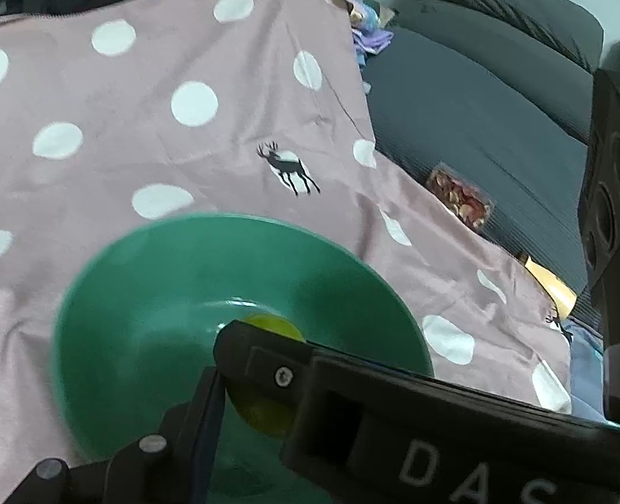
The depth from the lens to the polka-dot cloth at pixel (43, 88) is 335 mm.
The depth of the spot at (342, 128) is 568 mm.
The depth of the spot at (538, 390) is 342 mm.
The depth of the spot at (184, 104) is 442 mm.
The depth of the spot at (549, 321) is 485 mm.
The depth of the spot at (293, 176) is 479 mm.
